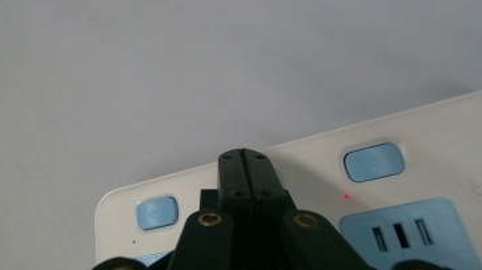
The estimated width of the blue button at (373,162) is 11mm.
